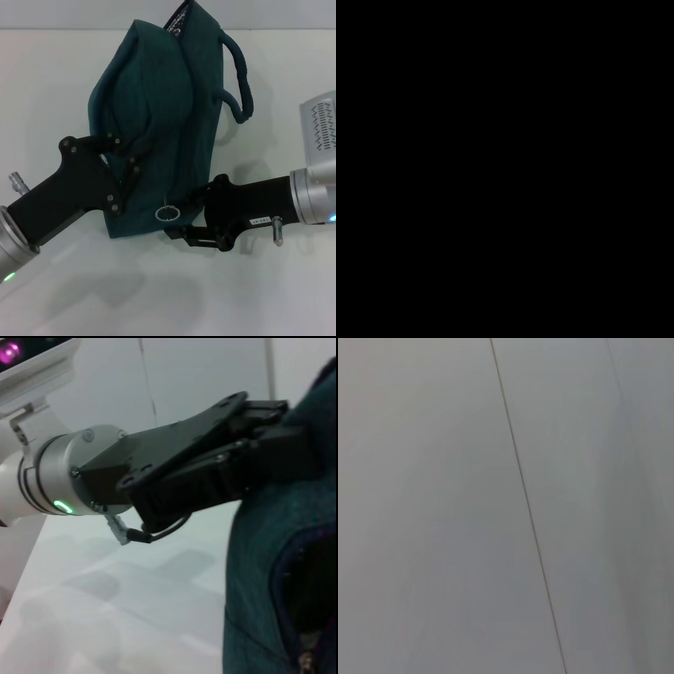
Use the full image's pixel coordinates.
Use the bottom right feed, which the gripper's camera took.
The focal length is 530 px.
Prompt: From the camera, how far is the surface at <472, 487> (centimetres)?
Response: approx. 66.6cm

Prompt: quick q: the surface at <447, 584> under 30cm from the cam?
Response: no

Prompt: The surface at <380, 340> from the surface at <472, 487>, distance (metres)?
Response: approx. 0.201m

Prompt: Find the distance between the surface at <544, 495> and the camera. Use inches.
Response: approx. 30.3in

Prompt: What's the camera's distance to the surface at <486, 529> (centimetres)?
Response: approx. 66.2cm

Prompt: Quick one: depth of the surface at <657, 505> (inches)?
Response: approx. 40.2in

